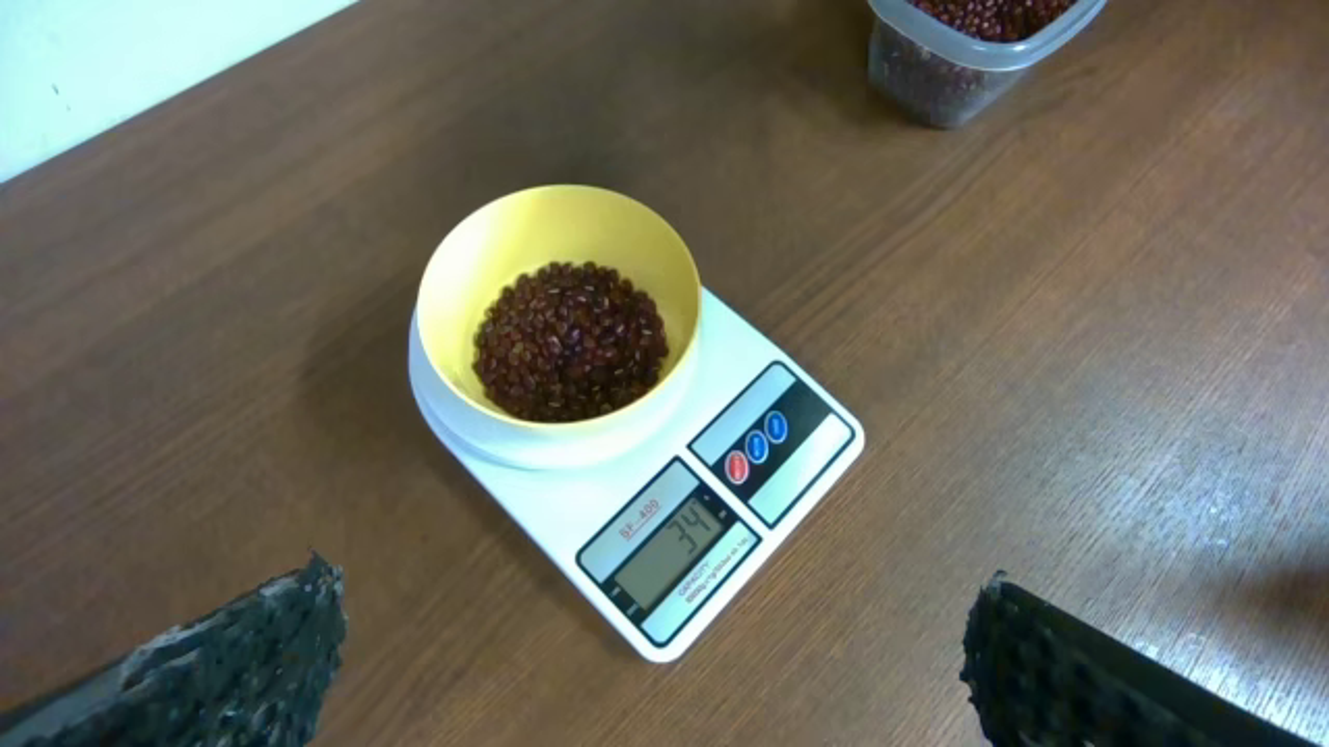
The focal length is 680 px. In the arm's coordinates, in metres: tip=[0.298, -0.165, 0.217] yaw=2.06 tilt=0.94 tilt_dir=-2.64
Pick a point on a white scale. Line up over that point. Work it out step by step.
White scale: at (661, 521)
Spot straight below the gripper: (665, 689)
Offset right in the image ≈ -0.003 m
Offset up in the image ≈ 0.069 m
Image right, in the arm's axes = (cos(yaw), sin(yaw)) = (cos(2.06), sin(2.06)) = (-0.470, 0.883)
Image up, in the arm's axes = (-sin(yaw), cos(yaw)) = (-0.883, -0.470)
Move = offset right × image right + offset up × image up = -0.003 × (-0.470, 0.883) + 0.069 × (-0.883, -0.470) = (-0.060, -0.035) m
Target = tip + move = (0.298, -0.165) + (-0.060, -0.035) = (0.238, -0.200) m
Distance to move = √((-0.060)² + (-0.035)²) = 0.069 m
Lined up to begin with (within 0.02 m)? 0.069 ≥ 0.02, so no
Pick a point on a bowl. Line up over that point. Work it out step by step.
Bowl: at (574, 225)
Spot straight below the gripper: (665, 689)
Offset right in the image ≈ -0.045 m
Offset up in the image ≈ 0.198 m
Image right, in the arm's axes = (cos(yaw), sin(yaw)) = (cos(2.06), sin(2.06)) = (-0.470, 0.883)
Image up, in the arm's axes = (-sin(yaw), cos(yaw)) = (-0.883, -0.470)
Move = offset right × image right + offset up × image up = -0.045 × (-0.470, 0.883) + 0.198 × (-0.883, -0.470) = (-0.154, -0.133) m
Target = tip + move = (0.298, -0.165) + (-0.154, -0.133) = (0.144, -0.298) m
Distance to move = √((-0.154)² + (-0.133)²) = 0.203 m
Lined up to begin with (within 0.02 m)? 0.203 ≥ 0.02, so no
